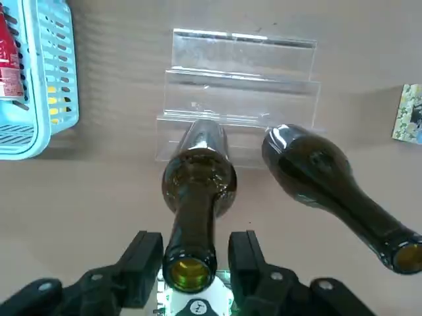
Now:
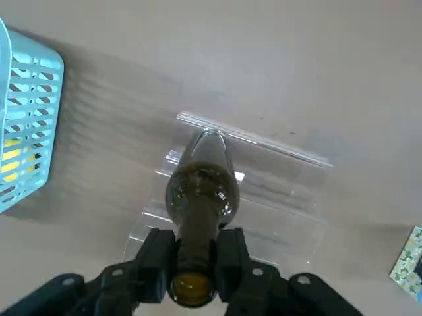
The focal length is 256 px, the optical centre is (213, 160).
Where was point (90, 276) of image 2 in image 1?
[131, 200]
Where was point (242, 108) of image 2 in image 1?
[226, 11]
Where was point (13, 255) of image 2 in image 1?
[65, 195]
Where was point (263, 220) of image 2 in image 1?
[268, 111]
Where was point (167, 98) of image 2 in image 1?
[162, 18]
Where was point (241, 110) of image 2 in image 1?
[226, 13]
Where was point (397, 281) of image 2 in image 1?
[399, 137]
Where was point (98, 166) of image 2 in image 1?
[117, 95]
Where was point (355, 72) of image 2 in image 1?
out of view
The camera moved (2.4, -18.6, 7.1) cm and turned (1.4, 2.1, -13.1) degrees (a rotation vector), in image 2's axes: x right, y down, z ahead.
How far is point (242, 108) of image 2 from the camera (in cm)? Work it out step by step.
Match in image 1: (226, 11)
Lens distortion: small
Corrected for the turn = (226, 11) rotated by (-1.4, -2.1, 13.1) degrees = (249, 25)
Disparity in y = 25 - 108 = -83 px
Pixels from centre = 25 - 160 = -135 px
Depth = (focal length × move down - pixels from centre × move ahead) / disparity = (256 × (-18.6) - (-135) × 7.1) / (-83) = (-4761.6 - (-958.5)) / (-83) = -3803.1 / (-83) = 45.8 cm
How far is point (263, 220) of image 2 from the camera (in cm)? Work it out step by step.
Match in image 1: (268, 111)
Lens distortion: small
Corrected for the turn = (268, 111) rotated by (-1.4, -2.1, 13.1) degrees = (267, 130)
Disparity in y = 130 - 220 = -90 px
Pixels from centre = 130 - 160 = -30 px
Depth = (focal length × move down - pixels from centre × move ahead) / disparity = (256 × (-18.6) - (-30) × 7.1) / (-90) = (-4761.6 - (-213)) / (-90) = -4548.6 / (-90) = 50.5 cm
